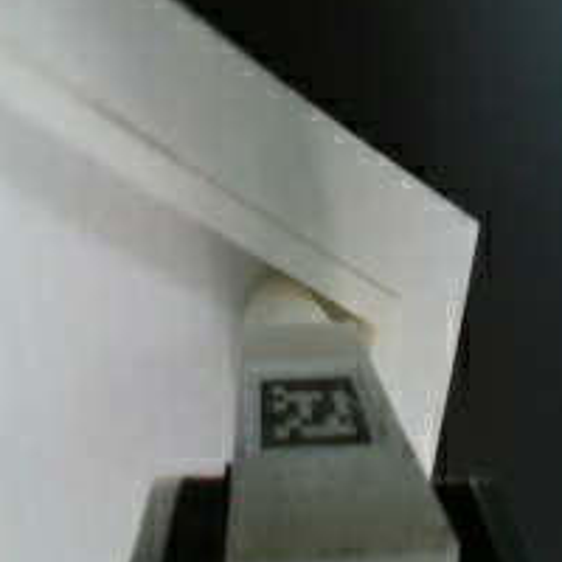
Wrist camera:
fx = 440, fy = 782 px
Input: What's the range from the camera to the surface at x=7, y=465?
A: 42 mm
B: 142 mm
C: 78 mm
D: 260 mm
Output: B
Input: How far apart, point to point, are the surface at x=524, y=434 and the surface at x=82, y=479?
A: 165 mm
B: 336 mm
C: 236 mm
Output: A
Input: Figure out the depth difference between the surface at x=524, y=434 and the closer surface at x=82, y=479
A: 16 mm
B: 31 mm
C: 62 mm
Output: B
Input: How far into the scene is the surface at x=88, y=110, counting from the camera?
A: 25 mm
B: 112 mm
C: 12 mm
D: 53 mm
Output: B
